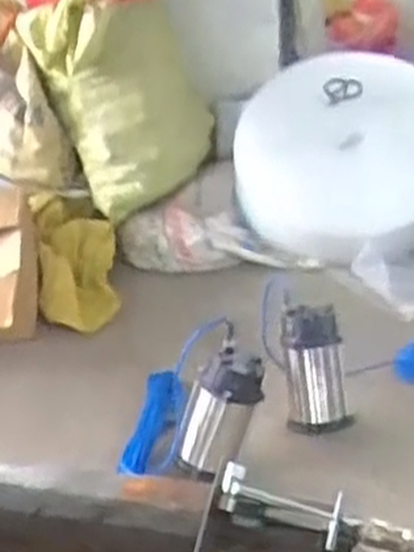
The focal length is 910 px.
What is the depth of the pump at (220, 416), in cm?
188.5
